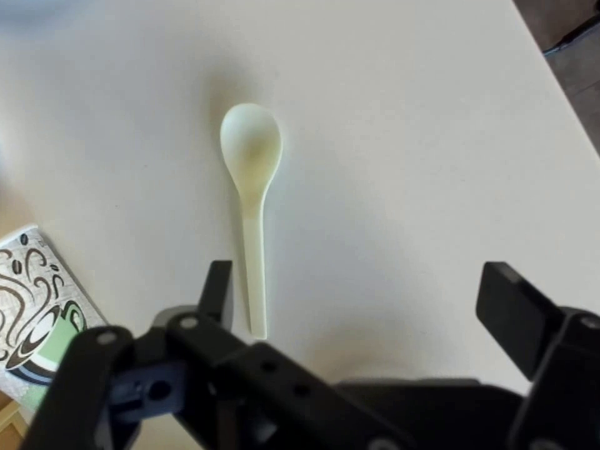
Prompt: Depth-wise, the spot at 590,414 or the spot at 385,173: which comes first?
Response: The spot at 590,414.

